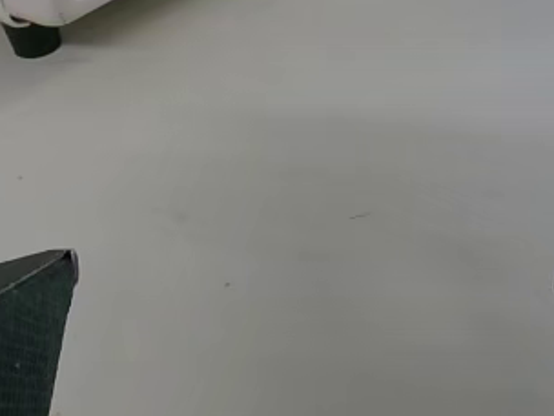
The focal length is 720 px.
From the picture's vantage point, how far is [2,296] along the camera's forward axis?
7.6cm

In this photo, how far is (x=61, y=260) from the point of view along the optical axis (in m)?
0.096

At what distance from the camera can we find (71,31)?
288mm

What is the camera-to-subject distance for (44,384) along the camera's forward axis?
0.287 feet

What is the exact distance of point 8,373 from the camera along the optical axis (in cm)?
7.5

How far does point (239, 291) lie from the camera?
6.60 inches

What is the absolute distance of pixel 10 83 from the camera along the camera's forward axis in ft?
0.863
